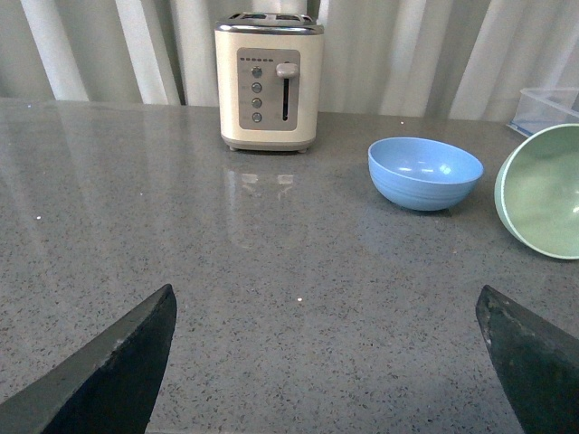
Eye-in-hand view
Seen from the camera, which is farther off, pixel 95,233 or pixel 120,20?
A. pixel 95,233 B. pixel 120,20
B. pixel 120,20
Which one is more distant from the lens: pixel 165,180 or pixel 189,273?
A. pixel 165,180 B. pixel 189,273
A. pixel 165,180
What's the z-distance of pixel 72,36 from the camera?
A. 144 cm B. 72 cm C. 102 cm D. 203 cm
B. 72 cm
